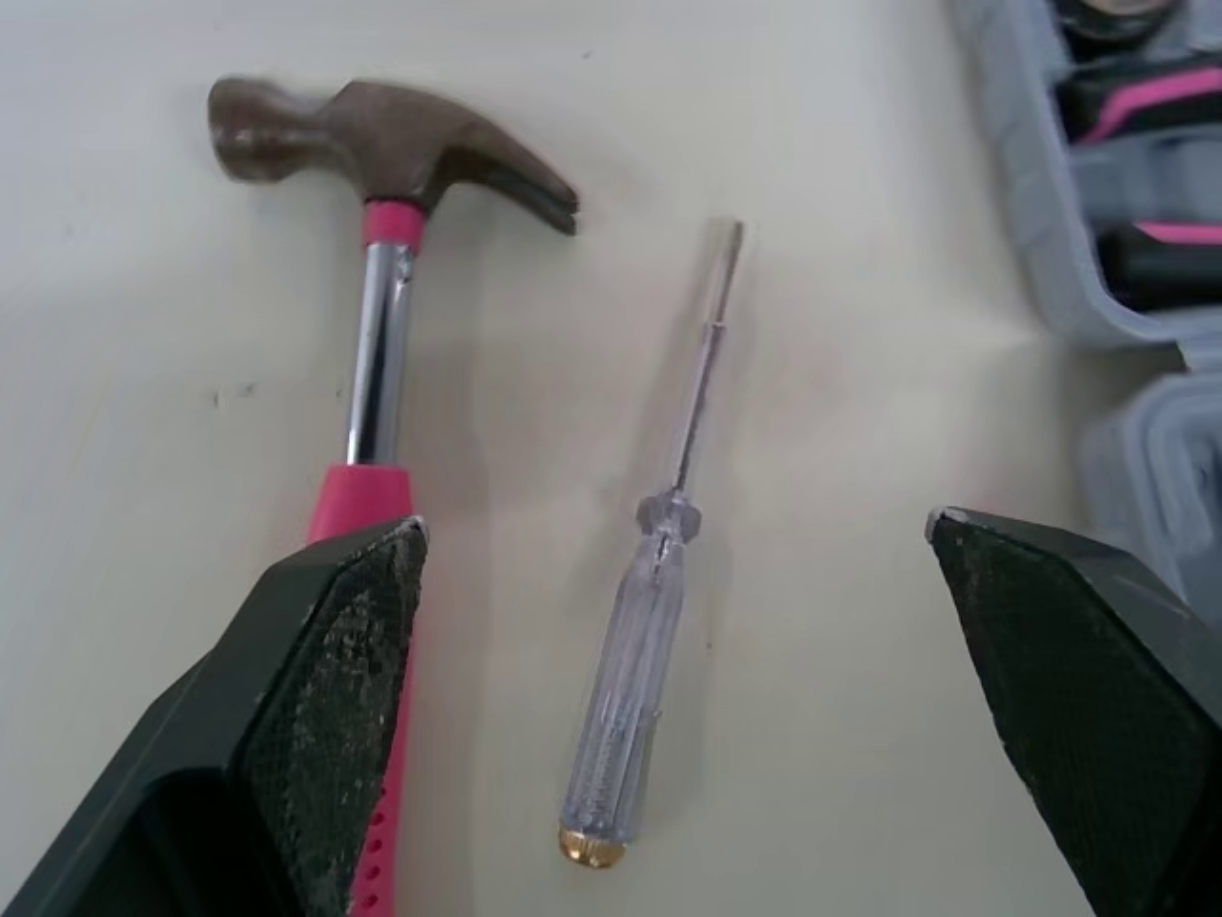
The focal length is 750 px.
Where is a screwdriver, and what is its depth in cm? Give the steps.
Location: (600, 816)
Opposite edges: (588, 866), (729, 302)
Size in the image = √((729 - 588)² + (866 - 302)²) = 581 px
Real size ≈ 10.9 cm
Depth = focal length × real size / size in the image = 750 × 10.9 / 581 = 14.1 cm
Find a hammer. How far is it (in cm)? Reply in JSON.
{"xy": [401, 142], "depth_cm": 13.3}
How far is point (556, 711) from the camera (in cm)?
13.5
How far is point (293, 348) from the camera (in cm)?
13.9
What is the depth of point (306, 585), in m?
0.072
